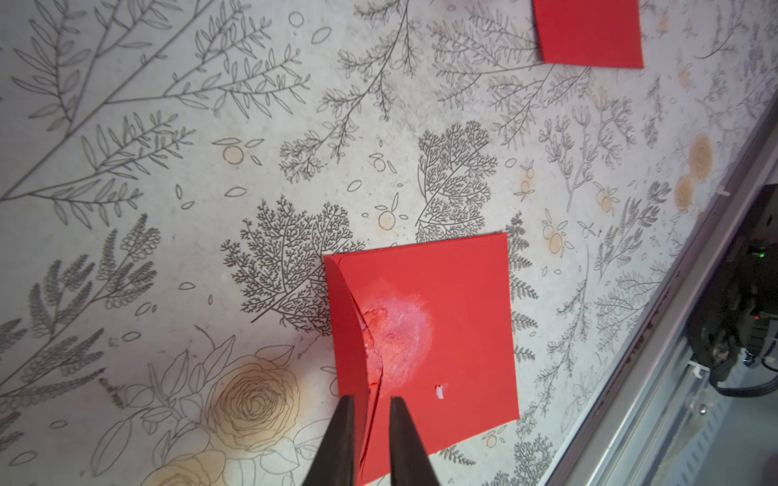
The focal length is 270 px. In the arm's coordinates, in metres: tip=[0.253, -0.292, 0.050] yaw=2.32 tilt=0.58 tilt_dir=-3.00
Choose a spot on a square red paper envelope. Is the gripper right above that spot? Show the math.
Square red paper envelope: at (419, 301)
Spot straight below the gripper: (357, 371)
Gap right in the picture ≈ 0.035 m
Gap up in the picture ≈ 0.026 m
Picture right, in the arm's axes = (cos(yaw), sin(yaw)) = (cos(2.32), sin(2.32)) = (-0.681, 0.732)
Picture up, in the arm's axes = (-sin(yaw), cos(yaw)) = (-0.732, -0.681)
Move = gap right × picture right + gap up × picture up = 0.035 × (-0.681, 0.732) + 0.026 × (-0.732, -0.681) = (-0.043, 0.008) m
Goal = tip + move = (0.253, -0.292) + (-0.043, 0.008) = (0.210, -0.284) m
Length of the move = √((-0.043)² + 0.008²) = 0.044 m
Lined up (within 0.02 m)? 0.044 ≥ 0.02, so no
